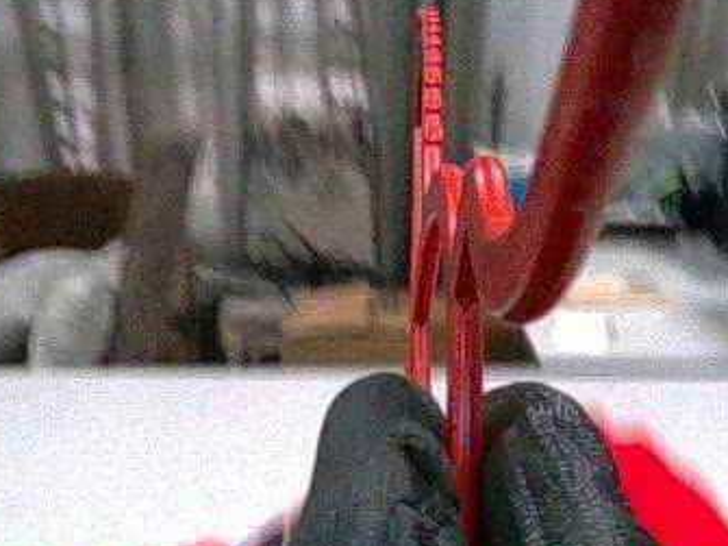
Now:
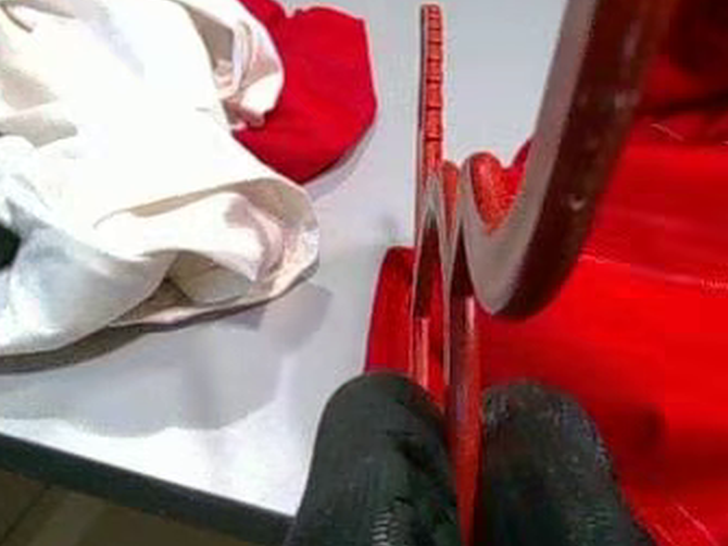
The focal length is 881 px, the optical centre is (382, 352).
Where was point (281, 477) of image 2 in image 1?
out of view
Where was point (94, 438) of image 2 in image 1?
out of view
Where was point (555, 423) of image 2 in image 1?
on the gripper
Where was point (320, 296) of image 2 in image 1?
out of view
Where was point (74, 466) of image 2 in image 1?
out of view
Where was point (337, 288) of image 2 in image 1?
out of view
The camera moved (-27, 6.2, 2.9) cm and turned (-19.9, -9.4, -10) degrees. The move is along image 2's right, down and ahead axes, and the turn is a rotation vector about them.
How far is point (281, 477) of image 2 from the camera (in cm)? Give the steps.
In image 1: out of view, so can't triangulate
Depth by eye ~ 25.3 cm
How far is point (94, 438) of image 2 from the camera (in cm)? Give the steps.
In image 1: out of view, so can't triangulate
Depth by eye ~ 25.5 cm
